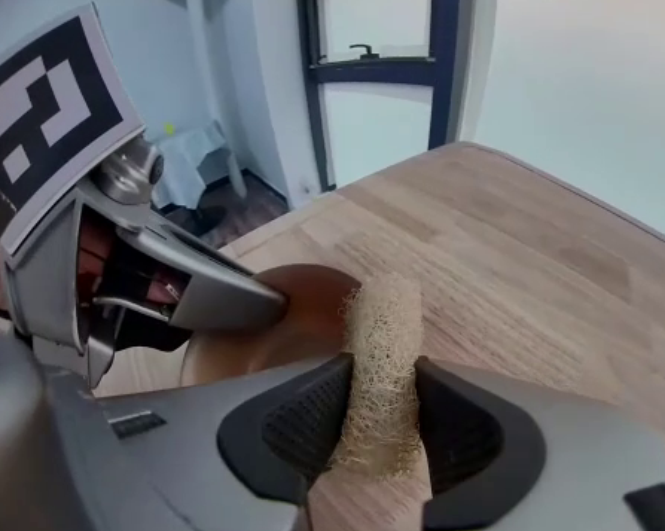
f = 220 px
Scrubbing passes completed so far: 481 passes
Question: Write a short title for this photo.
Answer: Grippers at work over a wooden table

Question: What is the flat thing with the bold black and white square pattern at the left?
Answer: A printed fiducial marker

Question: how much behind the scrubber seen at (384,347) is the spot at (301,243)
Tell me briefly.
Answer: 14.0 cm farther.

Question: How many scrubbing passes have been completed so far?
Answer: So far, 481 passes have been completed.

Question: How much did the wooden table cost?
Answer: The photo can't tell me what the table cost.

